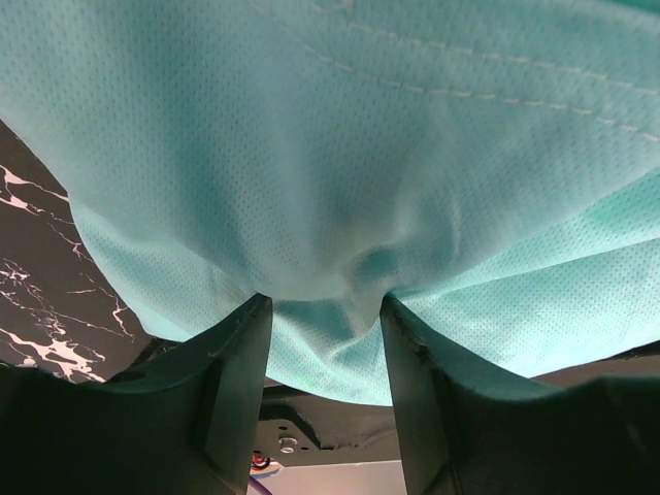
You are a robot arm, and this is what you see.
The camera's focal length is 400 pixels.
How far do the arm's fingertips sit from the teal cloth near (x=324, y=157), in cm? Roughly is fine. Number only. 6
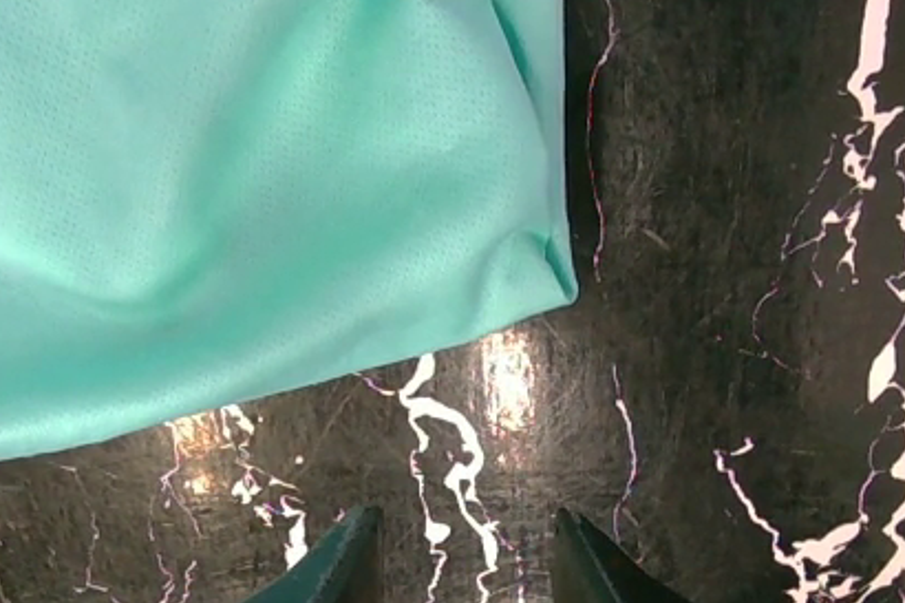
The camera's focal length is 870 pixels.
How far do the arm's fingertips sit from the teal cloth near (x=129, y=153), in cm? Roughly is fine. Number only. 10
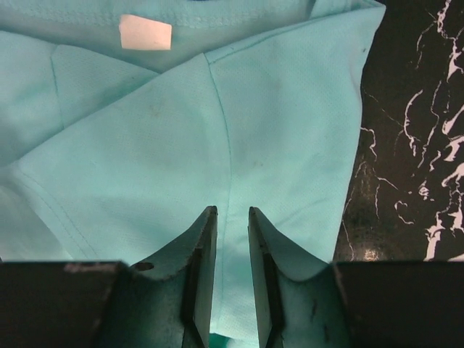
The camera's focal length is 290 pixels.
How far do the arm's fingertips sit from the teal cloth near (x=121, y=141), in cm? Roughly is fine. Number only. 8
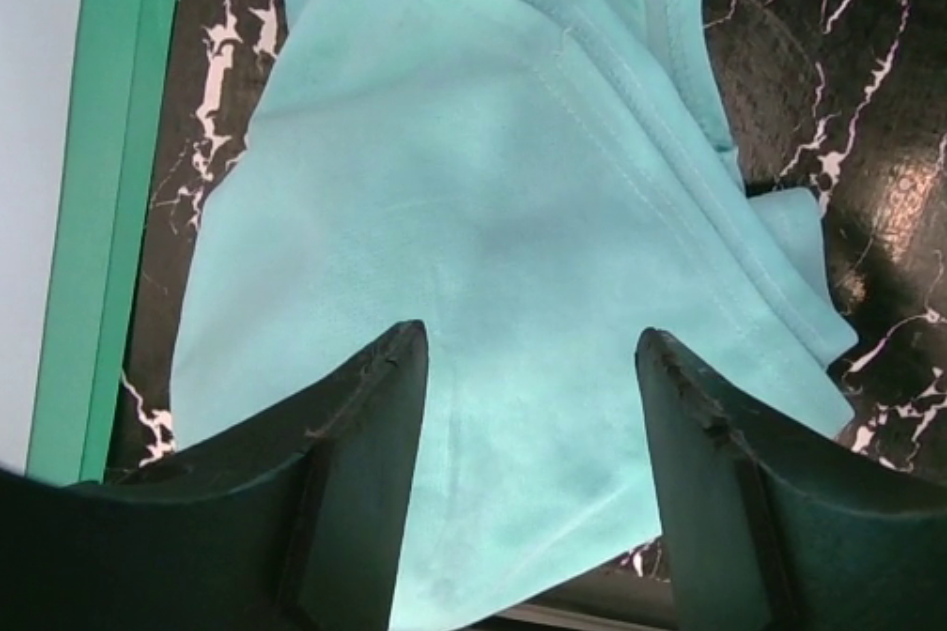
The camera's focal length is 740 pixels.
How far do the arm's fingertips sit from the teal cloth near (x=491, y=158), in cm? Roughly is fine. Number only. 8
